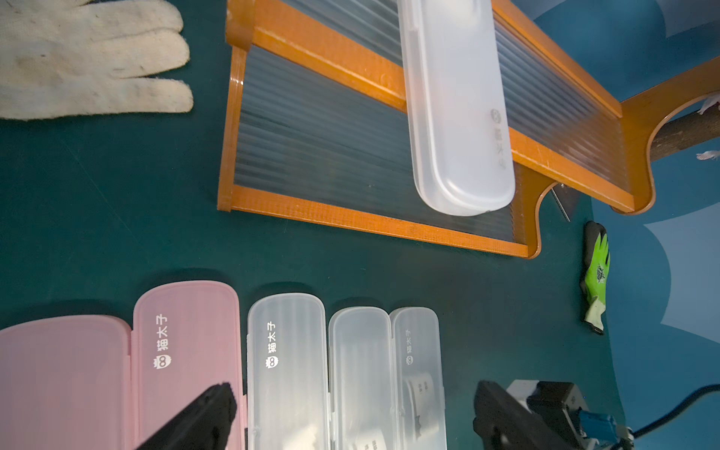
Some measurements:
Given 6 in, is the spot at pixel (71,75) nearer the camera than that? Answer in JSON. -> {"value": false}
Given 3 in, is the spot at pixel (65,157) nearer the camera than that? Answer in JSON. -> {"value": false}
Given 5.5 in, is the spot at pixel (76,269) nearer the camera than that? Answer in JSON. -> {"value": false}
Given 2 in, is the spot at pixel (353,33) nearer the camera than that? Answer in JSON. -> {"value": false}
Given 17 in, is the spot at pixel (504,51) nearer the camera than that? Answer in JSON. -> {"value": true}
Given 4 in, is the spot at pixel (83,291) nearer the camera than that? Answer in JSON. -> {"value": false}
